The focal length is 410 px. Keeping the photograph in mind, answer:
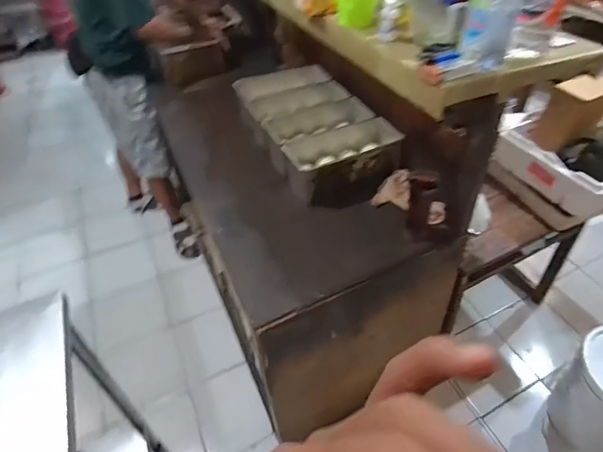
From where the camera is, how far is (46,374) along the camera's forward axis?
882 mm

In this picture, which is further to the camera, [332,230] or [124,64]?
[124,64]

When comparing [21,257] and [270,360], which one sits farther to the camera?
[21,257]

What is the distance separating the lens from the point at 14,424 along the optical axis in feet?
2.716

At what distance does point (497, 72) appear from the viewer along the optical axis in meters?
0.716

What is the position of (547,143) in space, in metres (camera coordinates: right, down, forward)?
(0.825, -0.275, 1.302)

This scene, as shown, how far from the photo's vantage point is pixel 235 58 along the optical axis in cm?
248.0

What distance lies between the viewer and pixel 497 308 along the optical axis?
190.6cm

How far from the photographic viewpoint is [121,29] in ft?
5.523

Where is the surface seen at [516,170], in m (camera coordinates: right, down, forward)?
(0.721, -0.186, 1.318)

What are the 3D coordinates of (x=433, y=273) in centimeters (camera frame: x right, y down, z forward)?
(37.6, 13.3, 115.2)

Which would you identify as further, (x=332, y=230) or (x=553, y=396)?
(x=553, y=396)

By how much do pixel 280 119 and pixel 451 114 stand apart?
2.264 feet

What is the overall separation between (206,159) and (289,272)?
58.9 centimetres

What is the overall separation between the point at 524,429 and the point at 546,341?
0.428m

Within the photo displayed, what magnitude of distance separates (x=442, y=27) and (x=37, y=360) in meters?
1.080

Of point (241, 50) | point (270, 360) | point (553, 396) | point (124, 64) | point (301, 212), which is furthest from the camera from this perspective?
point (241, 50)

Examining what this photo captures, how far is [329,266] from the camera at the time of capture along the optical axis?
42.94 inches

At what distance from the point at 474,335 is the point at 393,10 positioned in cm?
141.7

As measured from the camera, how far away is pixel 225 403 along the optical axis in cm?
168.0

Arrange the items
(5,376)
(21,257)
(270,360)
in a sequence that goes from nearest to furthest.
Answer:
1. (5,376)
2. (270,360)
3. (21,257)

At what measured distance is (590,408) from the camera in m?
1.284

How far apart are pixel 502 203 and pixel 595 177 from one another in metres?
0.302
